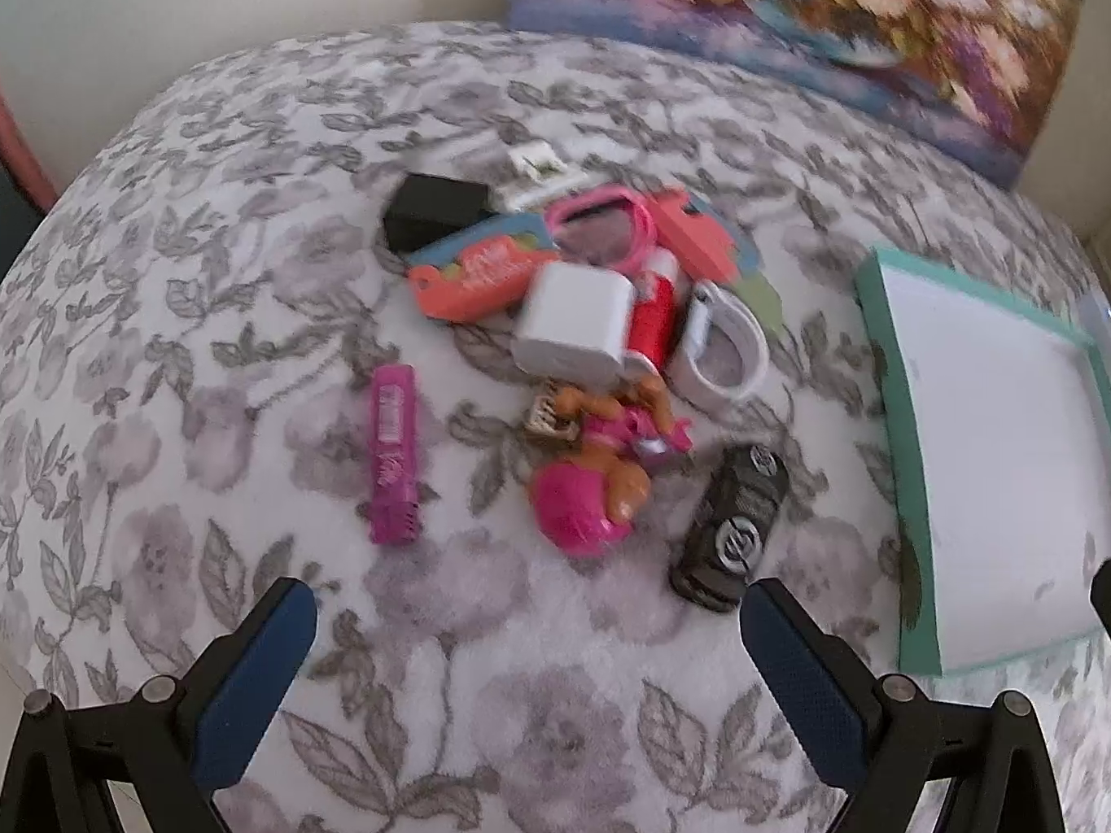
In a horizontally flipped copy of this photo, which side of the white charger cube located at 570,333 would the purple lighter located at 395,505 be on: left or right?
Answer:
right
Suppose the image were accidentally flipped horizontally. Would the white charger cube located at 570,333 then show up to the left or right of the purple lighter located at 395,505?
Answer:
left
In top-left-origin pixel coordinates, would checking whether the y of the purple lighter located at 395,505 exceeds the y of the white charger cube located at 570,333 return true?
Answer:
yes
